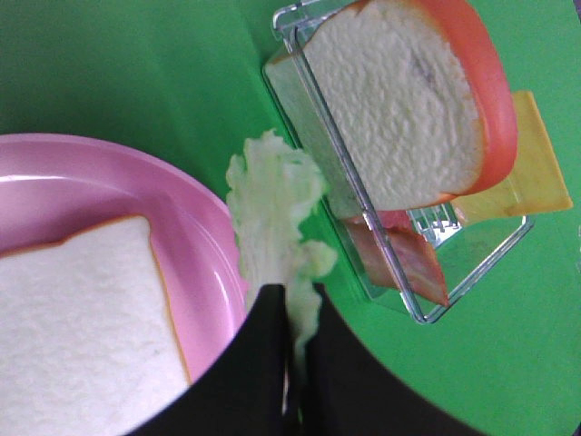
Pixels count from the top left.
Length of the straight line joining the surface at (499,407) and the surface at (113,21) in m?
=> 0.392 m
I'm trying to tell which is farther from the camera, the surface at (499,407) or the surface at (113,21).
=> The surface at (499,407)
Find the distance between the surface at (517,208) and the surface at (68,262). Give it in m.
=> 0.293 m
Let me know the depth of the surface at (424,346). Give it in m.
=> 0.328 m
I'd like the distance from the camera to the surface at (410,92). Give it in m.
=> 0.193 m
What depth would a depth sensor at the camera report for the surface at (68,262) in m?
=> 0.193 m
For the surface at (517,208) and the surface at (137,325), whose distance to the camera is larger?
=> The surface at (517,208)
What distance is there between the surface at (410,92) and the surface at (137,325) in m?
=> 0.159 m
